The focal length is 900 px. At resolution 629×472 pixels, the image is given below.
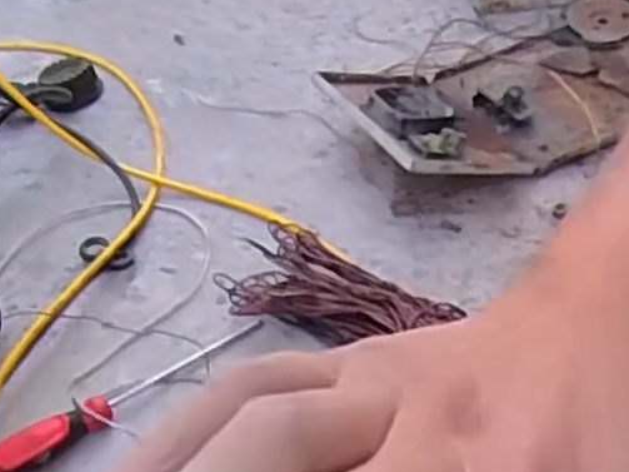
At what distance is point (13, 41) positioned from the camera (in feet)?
4.174

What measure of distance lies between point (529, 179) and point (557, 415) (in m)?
0.723

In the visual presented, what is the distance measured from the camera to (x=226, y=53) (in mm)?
1208

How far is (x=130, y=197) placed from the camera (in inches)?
37.79

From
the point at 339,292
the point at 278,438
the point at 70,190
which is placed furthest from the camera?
the point at 70,190

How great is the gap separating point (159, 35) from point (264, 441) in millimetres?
1153

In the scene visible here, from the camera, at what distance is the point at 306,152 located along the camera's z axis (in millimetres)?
999

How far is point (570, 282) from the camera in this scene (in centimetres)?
23.6

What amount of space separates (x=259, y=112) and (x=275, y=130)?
4.9cm

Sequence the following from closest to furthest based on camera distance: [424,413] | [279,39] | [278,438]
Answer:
[278,438] → [424,413] → [279,39]

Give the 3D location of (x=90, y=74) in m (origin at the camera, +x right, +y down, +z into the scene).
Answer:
(-0.276, -0.199, 1.120)

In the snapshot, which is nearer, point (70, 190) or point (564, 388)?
point (564, 388)

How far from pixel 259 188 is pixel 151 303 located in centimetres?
18.5

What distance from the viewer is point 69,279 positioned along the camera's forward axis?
2.838ft

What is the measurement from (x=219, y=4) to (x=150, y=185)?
1.540 ft

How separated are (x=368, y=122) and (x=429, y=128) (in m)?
0.071

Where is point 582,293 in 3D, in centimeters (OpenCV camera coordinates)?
(6.9, 1.5, 23.3)

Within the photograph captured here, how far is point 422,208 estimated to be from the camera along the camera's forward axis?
0.898 meters

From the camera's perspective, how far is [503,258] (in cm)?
82.0

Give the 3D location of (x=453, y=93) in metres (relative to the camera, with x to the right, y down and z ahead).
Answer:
(0.159, -0.163, 1.026)

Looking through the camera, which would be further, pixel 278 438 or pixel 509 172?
pixel 509 172

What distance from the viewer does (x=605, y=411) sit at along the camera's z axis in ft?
0.662

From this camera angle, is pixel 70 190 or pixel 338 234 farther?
pixel 70 190
